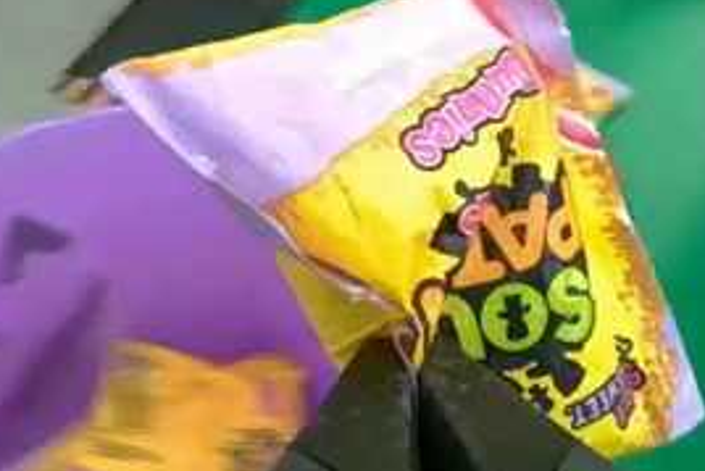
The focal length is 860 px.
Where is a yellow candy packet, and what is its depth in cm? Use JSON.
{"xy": [385, 124], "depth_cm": 11.7}
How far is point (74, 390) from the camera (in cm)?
33.1
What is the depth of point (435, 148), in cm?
11.9
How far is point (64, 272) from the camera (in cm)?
30.2
